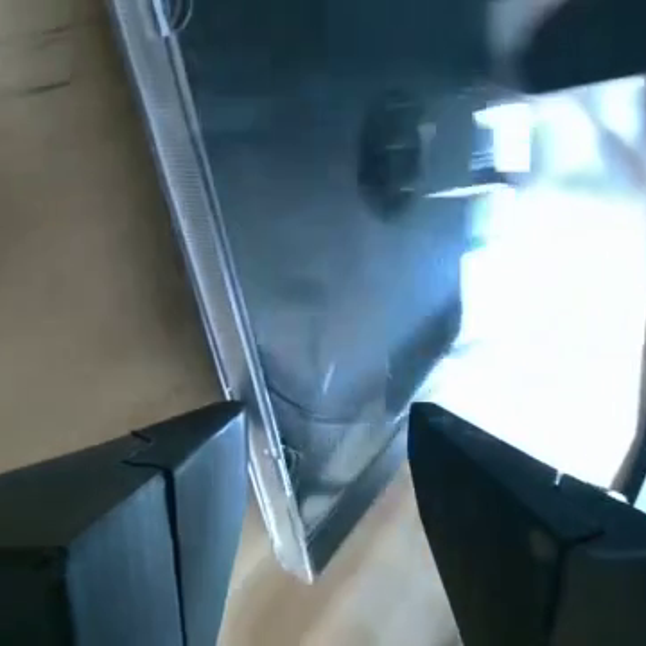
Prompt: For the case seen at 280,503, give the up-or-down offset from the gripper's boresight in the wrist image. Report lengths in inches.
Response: 1.1 inches down

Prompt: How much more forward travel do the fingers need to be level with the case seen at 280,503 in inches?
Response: About 0.5 inches

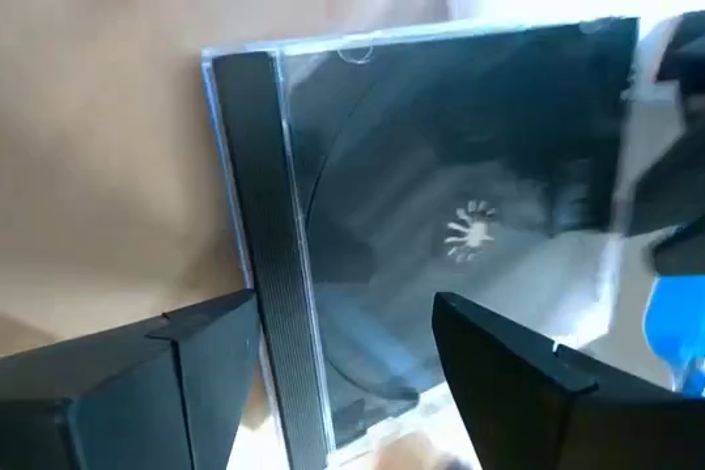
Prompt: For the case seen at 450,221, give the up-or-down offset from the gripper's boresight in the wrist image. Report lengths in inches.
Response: 0.3 inches up

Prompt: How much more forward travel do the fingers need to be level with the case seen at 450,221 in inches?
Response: About 1.8 inches

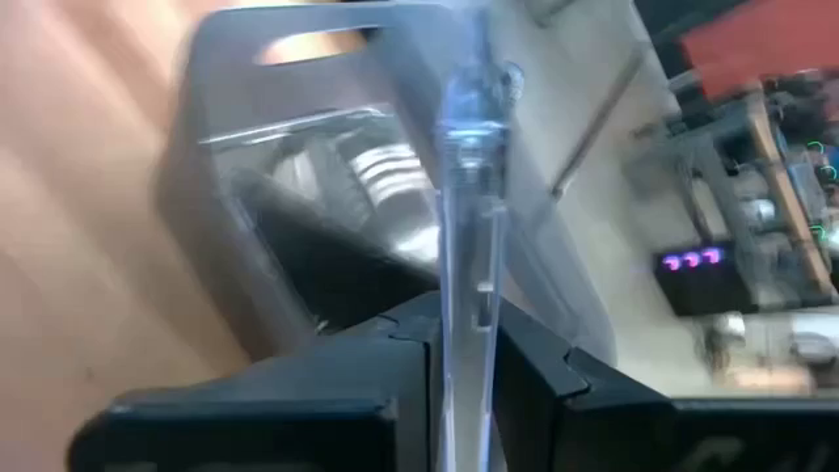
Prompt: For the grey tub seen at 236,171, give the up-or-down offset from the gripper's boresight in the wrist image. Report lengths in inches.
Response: 0.8 inches up

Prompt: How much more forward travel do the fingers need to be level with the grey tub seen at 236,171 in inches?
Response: About 3.0 inches

